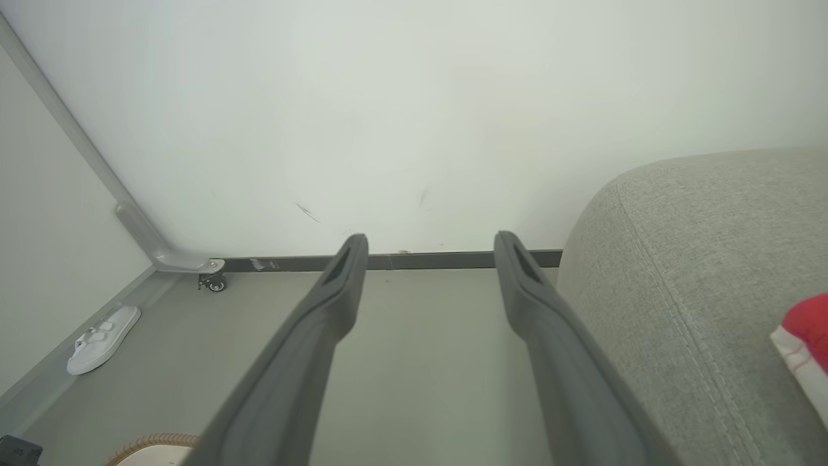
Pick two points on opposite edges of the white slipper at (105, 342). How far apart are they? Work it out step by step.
Physical size: about 7.4 cm
Opposite edges: (91, 326), (114, 352)
Size in pixels = sqrt((114 - 91)^2 + (352 - 326)^2) = 35 px
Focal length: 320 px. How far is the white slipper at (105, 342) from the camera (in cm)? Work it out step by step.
Distance from the camera = focal length * physical size / size in pixels = 320 * 7.4 / 35 = 67.7 cm
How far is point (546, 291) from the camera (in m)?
0.08
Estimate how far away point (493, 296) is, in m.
0.62
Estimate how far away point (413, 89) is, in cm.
48.4
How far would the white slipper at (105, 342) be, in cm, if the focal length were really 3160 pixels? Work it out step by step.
Distance from the camera = focal length * physical size / size in pixels = 3160 * 7.4 / 35 = 668.1 cm
